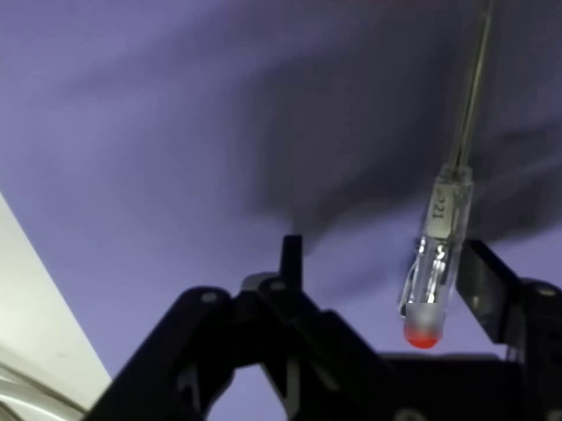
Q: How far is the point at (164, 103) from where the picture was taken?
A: about 0.161 m
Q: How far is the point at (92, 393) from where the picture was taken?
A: about 0.221 m
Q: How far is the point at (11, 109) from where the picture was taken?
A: about 0.167 m
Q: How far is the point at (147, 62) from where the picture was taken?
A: about 0.156 m
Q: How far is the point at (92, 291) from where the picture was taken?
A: about 0.196 m
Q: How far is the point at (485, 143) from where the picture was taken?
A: about 0.156 m
